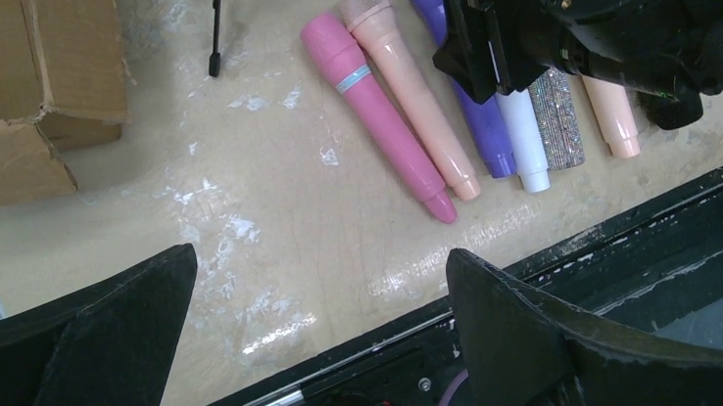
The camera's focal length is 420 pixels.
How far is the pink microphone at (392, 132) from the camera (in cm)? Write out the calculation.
True size ~ 23.5 cm
Edge pixels: (312, 20), (455, 219)
Size in pixels = sqrt((455 - 312)**2 + (219 - 20)**2) = 245 px
Depth = focal length * true size / size in pixels = 420 * 23.5 / 245 = 40.3 cm
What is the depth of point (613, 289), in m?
0.465
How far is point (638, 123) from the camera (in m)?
0.469
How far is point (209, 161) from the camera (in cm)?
41.1
